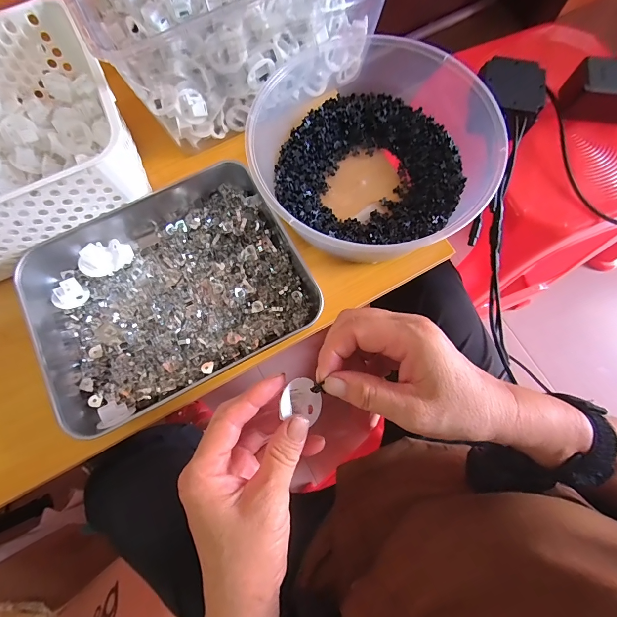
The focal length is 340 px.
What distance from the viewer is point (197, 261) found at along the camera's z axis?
366 mm

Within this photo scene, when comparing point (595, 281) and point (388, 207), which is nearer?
point (388, 207)

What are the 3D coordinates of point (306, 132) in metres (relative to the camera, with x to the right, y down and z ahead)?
(-0.002, -0.202, 0.387)

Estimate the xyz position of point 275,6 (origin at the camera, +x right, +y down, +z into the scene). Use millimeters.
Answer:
(-35, -322, 359)

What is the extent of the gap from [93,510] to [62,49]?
0.492 m

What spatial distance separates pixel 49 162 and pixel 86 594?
48.8 centimetres

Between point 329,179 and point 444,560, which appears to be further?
point 329,179

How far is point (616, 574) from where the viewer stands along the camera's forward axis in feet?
0.518

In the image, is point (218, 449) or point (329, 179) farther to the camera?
point (329, 179)

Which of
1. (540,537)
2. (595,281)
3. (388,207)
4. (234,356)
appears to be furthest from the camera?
(595,281)

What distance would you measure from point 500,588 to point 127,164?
1.336ft

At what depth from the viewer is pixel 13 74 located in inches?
14.12

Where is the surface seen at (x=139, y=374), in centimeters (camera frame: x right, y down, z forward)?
(-17.0, 6.6, 33.8)

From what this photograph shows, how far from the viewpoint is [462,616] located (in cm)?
16.7

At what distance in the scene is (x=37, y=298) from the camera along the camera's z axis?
332 millimetres

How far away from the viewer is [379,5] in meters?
0.357

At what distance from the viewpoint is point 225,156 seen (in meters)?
0.415

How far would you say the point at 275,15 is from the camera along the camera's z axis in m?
0.363

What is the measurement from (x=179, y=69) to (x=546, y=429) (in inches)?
17.67

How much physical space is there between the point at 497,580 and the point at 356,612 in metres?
0.082

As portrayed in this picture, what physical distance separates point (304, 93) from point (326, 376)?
37.4cm

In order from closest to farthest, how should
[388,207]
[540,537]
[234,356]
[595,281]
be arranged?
[540,537]
[234,356]
[388,207]
[595,281]

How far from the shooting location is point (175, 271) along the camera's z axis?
366 millimetres
